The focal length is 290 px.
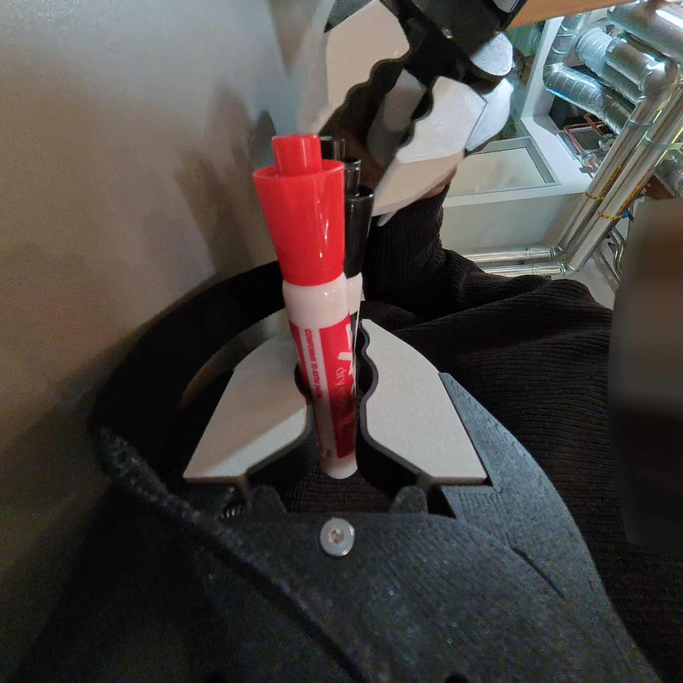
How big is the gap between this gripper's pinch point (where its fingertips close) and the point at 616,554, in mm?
264

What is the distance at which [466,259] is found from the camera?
1.418ft

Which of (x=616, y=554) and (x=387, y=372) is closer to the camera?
(x=387, y=372)

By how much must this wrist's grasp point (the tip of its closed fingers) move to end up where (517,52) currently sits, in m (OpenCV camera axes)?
(2.221, -3.637, 3.470)

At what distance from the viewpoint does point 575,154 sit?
115.40 inches

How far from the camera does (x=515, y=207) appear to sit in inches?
110.09

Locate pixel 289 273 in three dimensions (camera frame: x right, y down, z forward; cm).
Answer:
(-1.2, -1.5, 6.4)

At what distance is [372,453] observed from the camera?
0.071 m

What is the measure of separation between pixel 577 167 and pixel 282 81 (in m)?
3.858

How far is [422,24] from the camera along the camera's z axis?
0.138 m

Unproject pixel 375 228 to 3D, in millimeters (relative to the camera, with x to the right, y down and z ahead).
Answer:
(41, -137, 346)

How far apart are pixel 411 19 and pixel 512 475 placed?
19.7cm

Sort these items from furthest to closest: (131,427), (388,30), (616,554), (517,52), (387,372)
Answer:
(517,52) > (616,554) > (388,30) > (387,372) > (131,427)

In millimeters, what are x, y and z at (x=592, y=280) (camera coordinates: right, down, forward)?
(2415, -583, 2753)

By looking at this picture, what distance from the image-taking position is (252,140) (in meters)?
0.139

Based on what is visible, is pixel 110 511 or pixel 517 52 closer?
pixel 110 511

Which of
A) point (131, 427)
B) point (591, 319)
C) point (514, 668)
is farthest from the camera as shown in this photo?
point (591, 319)

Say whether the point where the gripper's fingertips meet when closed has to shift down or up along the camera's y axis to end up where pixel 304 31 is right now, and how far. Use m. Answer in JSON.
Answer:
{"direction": "up", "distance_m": 0.249}

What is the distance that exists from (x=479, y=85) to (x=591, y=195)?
3.198 meters

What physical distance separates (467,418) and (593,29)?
433.5cm

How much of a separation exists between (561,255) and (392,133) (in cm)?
355.3

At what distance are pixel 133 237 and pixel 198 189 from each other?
0.036 m

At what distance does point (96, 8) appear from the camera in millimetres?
64

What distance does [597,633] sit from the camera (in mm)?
43

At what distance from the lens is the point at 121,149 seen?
0.069 metres

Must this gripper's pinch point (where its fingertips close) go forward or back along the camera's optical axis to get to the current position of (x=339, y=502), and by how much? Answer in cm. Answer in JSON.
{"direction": "forward", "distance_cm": 7.3}

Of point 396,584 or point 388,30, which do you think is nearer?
point 396,584
